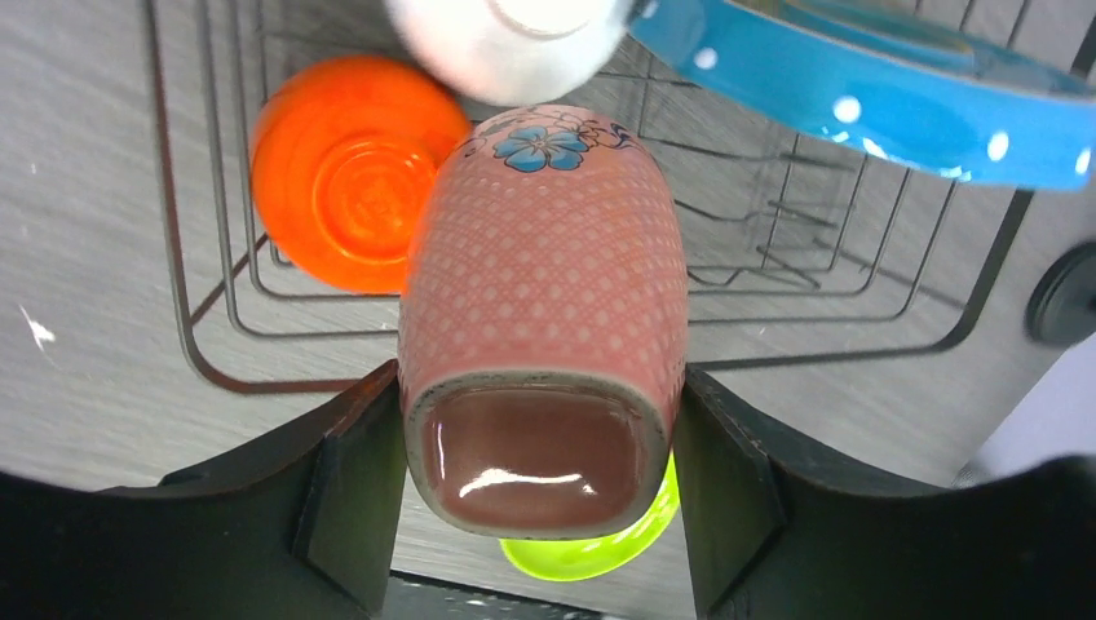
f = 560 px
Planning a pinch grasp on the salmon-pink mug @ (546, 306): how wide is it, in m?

0.062 m

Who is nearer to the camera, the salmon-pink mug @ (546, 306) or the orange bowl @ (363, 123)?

The salmon-pink mug

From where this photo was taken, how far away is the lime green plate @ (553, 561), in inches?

17.5 in

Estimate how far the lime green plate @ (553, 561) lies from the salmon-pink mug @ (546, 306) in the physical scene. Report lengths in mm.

394 mm

